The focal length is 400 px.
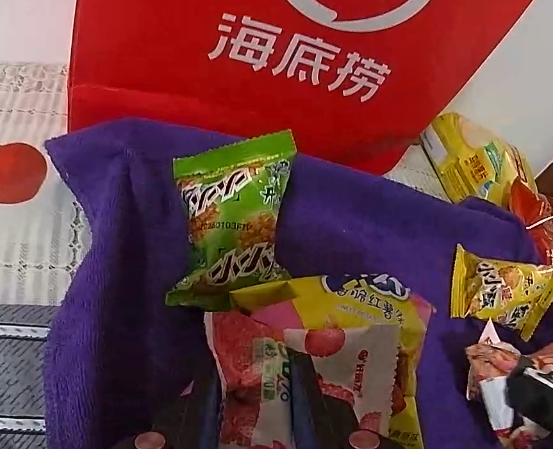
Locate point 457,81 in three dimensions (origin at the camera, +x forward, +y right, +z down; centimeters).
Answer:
(21.7, 11.3, -9.1)

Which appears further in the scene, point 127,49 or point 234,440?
point 127,49

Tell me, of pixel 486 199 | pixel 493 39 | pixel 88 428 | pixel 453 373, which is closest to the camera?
pixel 88 428

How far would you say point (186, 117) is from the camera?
0.203m

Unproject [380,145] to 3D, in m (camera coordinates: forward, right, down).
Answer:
(0.252, 0.069, -0.053)

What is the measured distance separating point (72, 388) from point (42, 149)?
15.4 cm

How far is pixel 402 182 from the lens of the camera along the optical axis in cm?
33.5

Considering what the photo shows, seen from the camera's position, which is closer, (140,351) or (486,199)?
(140,351)

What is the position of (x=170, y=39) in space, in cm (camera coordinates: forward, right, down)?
(16.6, -4.8, -8.8)

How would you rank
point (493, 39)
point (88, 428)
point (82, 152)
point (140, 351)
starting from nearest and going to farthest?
point (88, 428), point (140, 351), point (82, 152), point (493, 39)

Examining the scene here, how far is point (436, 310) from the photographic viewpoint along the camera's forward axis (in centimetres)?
24.3

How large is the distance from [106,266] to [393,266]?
0.180m

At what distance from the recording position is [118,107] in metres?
0.187

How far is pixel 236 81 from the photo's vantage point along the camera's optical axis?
0.193 metres

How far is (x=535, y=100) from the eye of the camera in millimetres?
426

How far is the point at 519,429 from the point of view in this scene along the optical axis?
6.23 inches

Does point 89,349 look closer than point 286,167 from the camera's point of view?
Yes

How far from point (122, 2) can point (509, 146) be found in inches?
15.71

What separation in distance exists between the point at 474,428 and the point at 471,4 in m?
0.243

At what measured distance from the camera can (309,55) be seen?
18.7 cm

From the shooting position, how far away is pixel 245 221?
156 mm

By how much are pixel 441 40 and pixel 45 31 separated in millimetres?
266

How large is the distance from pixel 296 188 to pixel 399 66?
0.305 ft
